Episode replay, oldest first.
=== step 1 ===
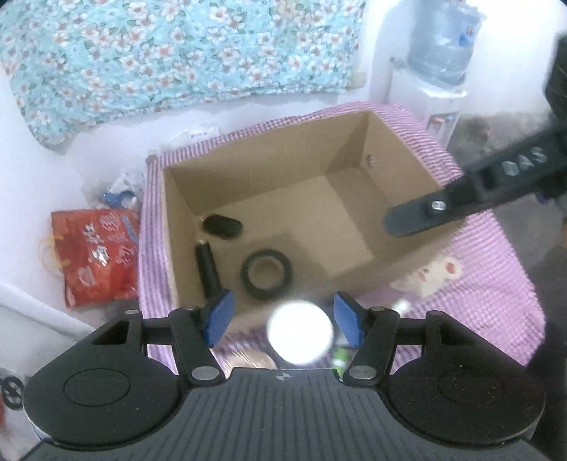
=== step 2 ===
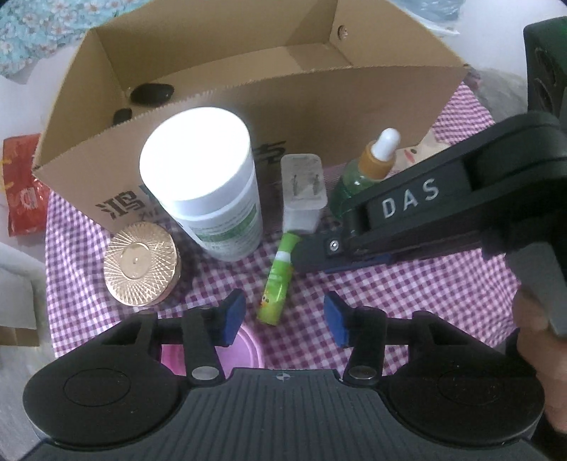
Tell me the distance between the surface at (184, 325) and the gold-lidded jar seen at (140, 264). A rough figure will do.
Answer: approx. 88 mm
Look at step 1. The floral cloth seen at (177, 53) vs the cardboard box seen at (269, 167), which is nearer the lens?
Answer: the cardboard box
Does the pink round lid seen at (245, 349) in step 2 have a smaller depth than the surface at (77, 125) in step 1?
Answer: yes
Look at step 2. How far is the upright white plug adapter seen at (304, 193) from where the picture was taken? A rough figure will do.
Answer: approx. 157 mm
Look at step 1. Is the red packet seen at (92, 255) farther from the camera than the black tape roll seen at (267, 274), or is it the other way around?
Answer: the red packet
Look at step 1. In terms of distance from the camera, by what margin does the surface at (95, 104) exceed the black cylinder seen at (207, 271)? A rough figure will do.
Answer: approx. 316 mm
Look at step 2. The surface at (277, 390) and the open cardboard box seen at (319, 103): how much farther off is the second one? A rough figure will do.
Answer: approx. 87 mm
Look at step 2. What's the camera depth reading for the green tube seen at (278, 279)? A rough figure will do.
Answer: approx. 175 mm
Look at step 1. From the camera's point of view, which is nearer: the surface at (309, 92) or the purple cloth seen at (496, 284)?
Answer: the purple cloth seen at (496, 284)
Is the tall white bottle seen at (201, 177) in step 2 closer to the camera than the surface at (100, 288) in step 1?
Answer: yes
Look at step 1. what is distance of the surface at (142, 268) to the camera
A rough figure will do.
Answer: approx. 322 mm
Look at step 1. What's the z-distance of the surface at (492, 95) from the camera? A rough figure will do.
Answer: approx. 1036 mm
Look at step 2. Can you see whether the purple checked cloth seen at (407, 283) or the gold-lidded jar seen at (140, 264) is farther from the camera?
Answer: the purple checked cloth
